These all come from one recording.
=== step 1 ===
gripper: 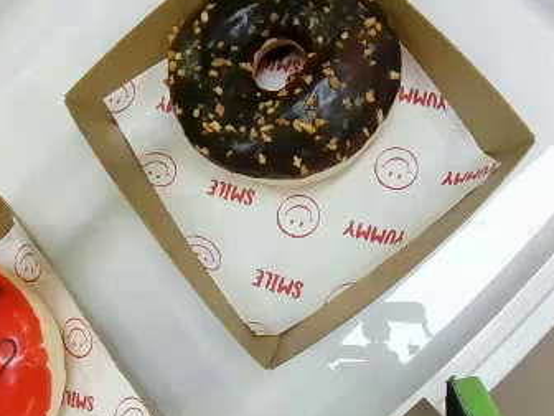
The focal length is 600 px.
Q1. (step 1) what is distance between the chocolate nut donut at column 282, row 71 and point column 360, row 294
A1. 93 mm.

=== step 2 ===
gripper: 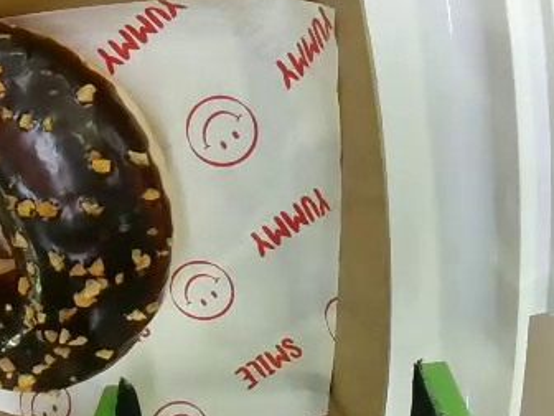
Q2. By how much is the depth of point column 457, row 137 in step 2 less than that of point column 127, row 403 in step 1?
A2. 89 mm.

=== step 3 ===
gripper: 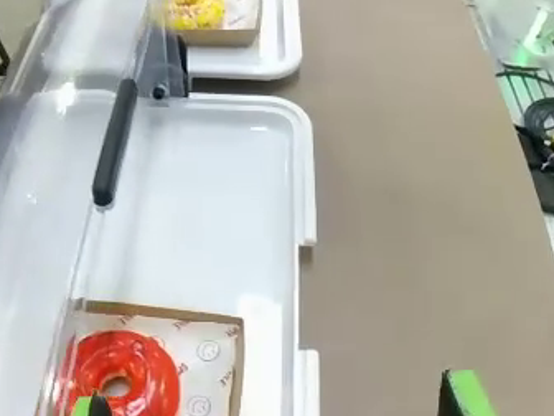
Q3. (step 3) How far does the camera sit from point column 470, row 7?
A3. 1065 mm.

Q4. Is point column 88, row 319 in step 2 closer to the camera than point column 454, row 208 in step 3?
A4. Yes.

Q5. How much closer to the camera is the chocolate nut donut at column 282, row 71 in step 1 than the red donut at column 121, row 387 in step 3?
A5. 181 mm.

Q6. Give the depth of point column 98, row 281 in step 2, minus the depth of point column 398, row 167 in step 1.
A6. -124 mm.

